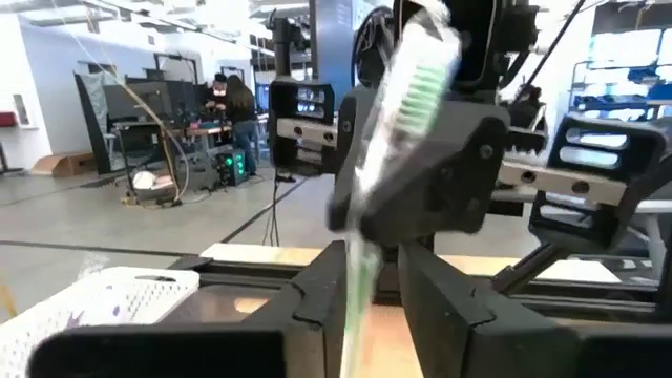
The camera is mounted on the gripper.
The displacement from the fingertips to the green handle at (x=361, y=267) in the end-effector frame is 0.2 cm to the left, 0.9 cm down and 0.5 cm forward.
